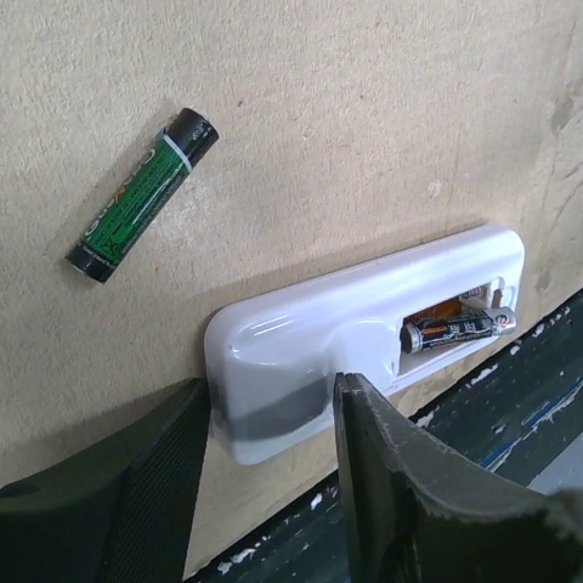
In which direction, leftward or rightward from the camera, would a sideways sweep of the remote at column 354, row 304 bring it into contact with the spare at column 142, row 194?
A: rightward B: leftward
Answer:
B
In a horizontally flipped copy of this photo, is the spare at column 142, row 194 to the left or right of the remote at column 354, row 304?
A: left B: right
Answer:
B
